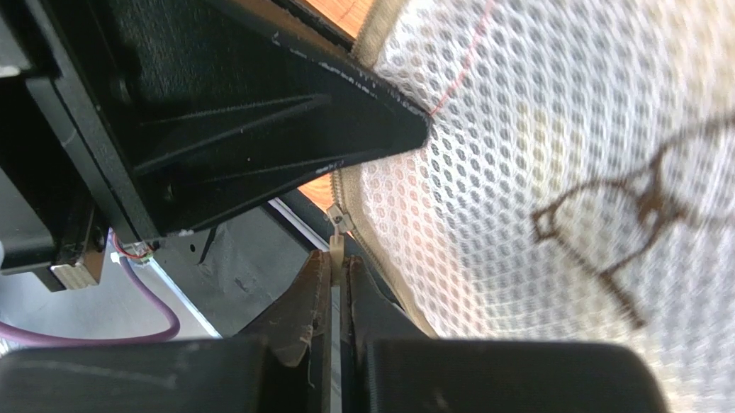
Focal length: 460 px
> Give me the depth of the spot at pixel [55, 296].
51.2 cm.
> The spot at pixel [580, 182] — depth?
10.8 cm.
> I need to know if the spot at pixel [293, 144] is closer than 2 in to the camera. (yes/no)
No.
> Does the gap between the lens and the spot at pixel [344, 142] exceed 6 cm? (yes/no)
Yes.
